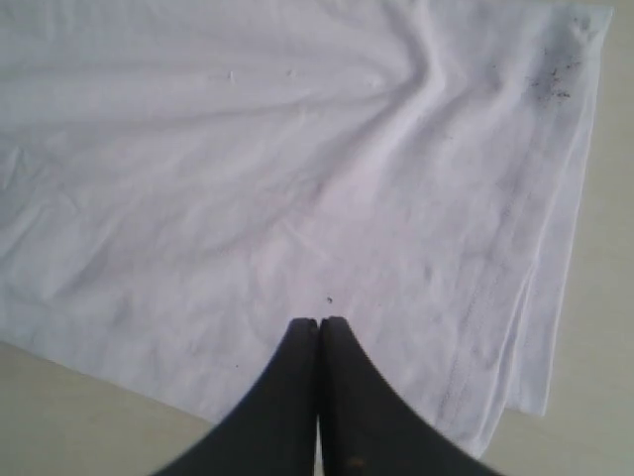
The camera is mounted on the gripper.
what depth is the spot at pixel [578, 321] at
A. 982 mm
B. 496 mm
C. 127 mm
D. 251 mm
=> D
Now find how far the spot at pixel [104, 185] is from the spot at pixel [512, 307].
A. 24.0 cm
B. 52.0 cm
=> A
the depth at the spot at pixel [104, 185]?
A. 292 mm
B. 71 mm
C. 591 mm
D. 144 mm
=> A
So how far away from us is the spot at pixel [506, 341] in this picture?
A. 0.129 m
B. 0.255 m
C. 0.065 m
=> B
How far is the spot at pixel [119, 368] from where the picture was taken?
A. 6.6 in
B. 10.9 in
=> B
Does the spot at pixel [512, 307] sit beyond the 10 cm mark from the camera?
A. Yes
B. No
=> A
